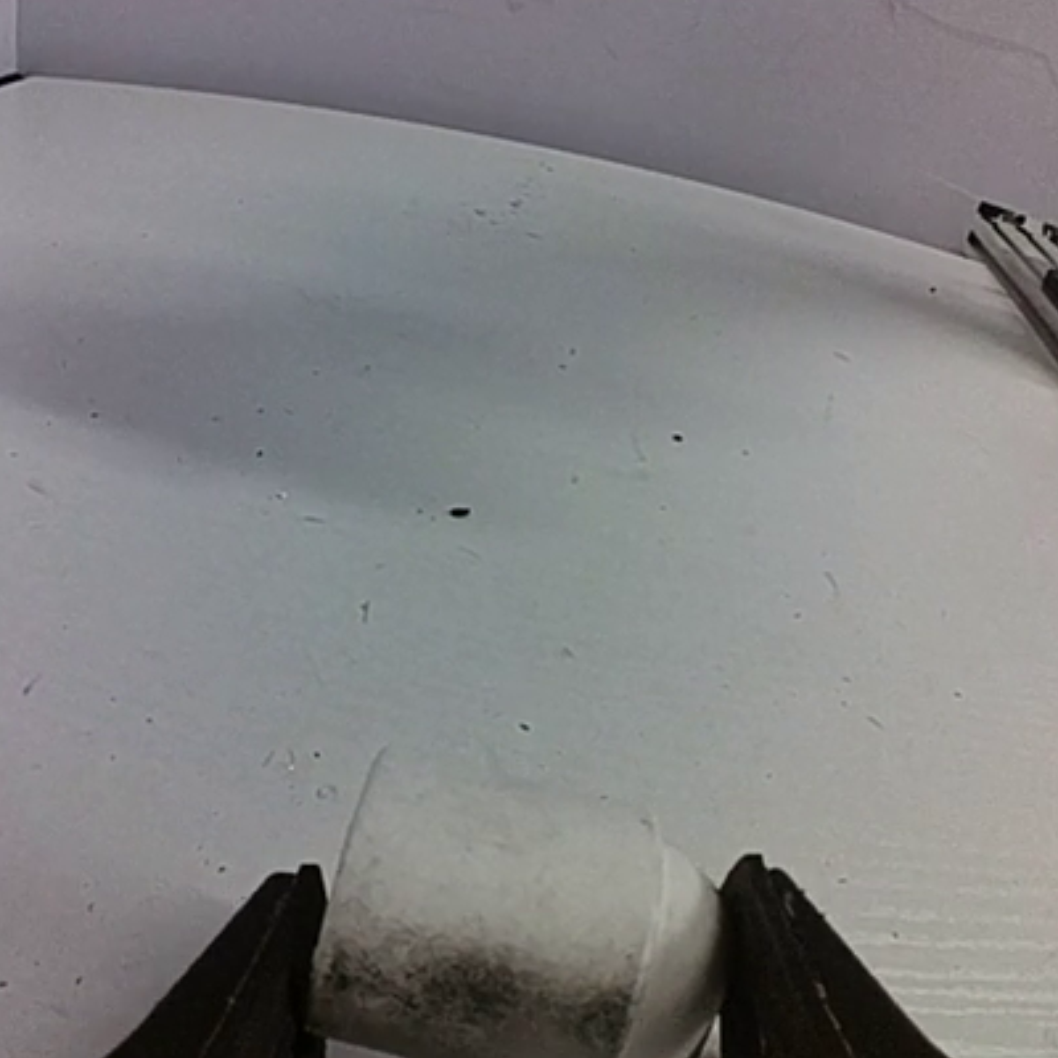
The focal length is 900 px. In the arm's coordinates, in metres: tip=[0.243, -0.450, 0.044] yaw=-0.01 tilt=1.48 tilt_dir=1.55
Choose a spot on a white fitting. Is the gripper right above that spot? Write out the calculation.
White fitting: at (519, 942)
Where the gripper would land: (539, 908)
Offset right in the image ≈ -0.003 m
Offset up in the image ≈ -0.012 m
Image right, in the arm's axes = (cos(yaw), sin(yaw)) = (cos(-0.01), sin(-0.01)) = (1.000, -0.010)
Image up, in the arm's axes = (-sin(yaw), cos(yaw)) = (0.010, 1.000)
Move = offset right × image right + offset up × image up = -0.003 × (1.000, -0.010) + (-0.012) × (0.010, 1.000) = (-0.003, -0.012) m
Goal = tip + move = (0.243, -0.450) + (-0.003, -0.012) = (0.240, -0.462) m
Distance to move = √((-0.003)² + (-0.012)²) = 0.012 m
Lined up (within 0.02 m)? 0.012 < 0.02, so yes
